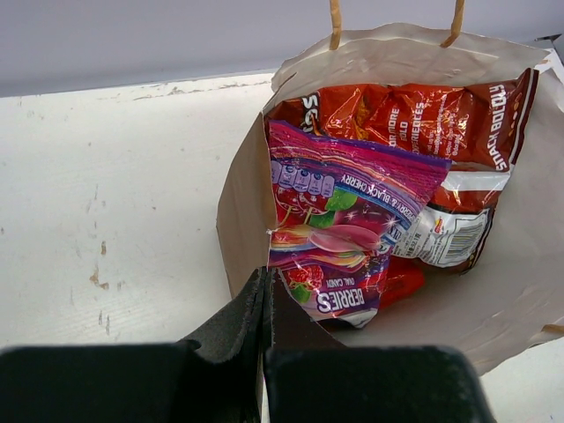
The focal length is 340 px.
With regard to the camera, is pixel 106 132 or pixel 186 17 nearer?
pixel 186 17

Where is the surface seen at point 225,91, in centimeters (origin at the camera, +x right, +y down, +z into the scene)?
(-8.3, -16.3, 45.4)

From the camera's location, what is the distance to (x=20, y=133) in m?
0.39

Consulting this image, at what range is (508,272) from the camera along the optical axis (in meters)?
0.25

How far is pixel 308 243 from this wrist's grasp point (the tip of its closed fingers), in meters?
0.05

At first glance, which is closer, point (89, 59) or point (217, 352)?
point (217, 352)

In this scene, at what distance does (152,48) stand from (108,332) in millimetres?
326

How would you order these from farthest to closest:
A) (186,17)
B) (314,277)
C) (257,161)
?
(186,17), (314,277), (257,161)

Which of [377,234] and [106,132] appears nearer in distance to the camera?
[377,234]

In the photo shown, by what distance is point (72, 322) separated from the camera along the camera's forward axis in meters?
0.35

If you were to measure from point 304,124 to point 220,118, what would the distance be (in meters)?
0.27

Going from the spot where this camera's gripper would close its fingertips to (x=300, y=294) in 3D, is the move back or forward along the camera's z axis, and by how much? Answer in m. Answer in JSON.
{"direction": "forward", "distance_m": 0.044}

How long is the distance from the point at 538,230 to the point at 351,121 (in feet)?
0.51

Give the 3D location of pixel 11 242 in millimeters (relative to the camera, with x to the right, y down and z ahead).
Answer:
(-290, 30, 355)

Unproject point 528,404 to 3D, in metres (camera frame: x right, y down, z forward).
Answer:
(0.302, 0.238, 0.427)

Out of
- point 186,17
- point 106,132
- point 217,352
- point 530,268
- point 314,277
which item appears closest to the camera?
point 217,352

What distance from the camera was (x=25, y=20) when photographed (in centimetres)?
33.0

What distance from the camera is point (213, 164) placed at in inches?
16.70

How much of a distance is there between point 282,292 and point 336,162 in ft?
0.32

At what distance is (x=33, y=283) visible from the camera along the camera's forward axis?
34.9cm

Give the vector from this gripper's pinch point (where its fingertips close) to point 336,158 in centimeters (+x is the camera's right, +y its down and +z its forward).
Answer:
(3.5, -5.5, 4.0)

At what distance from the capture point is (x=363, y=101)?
22.2 cm

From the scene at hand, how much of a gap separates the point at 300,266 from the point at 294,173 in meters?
0.05

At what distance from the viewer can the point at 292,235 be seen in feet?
0.63

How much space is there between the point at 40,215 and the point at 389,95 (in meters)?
0.37

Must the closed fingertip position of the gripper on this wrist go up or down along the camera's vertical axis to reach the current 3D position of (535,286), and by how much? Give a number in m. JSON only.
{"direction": "down", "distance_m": 0.024}

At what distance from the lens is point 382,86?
225 millimetres
